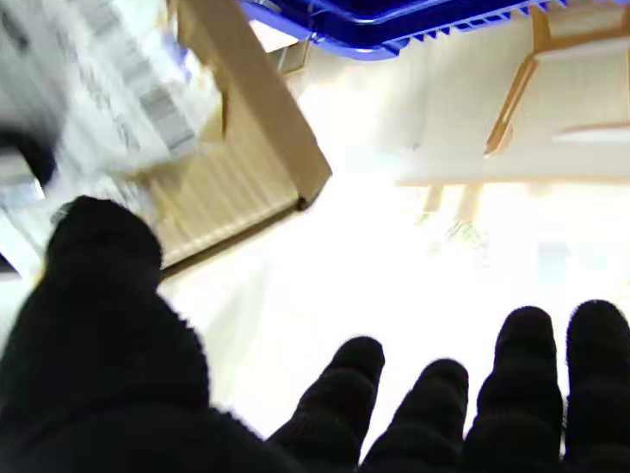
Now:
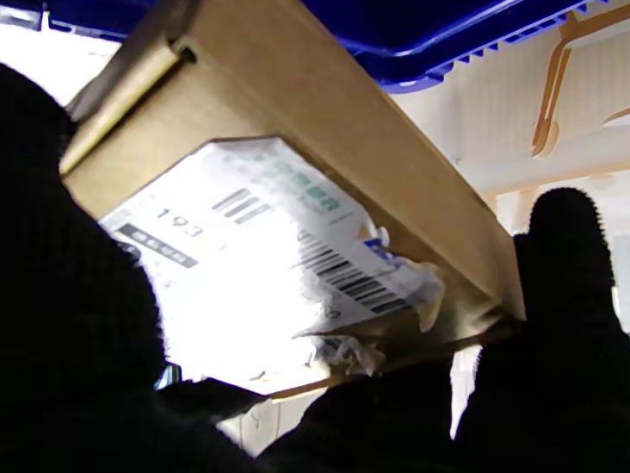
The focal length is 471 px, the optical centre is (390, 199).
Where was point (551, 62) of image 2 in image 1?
[519, 70]
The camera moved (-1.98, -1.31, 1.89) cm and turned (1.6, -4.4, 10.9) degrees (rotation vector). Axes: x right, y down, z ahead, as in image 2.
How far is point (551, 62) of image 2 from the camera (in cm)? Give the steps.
Same point in image 1: (519, 70)
Lens distortion: small
Without the rotation = (519, 70) rotated by (-1.6, 4.4, -10.9) degrees = (531, 56)
Parallax in x = 531 - 551 = -20 px
Pixels from centre = 531 - 390 = 141 px
Depth = (focal length * move right - pixels from centre * move ahead) / parallax = (471 * (-1.98) - 141 * 1.89) / (-20) = (-932.58 - 266.49) / (-20) = -1199.07 / (-20) = 60.0 cm
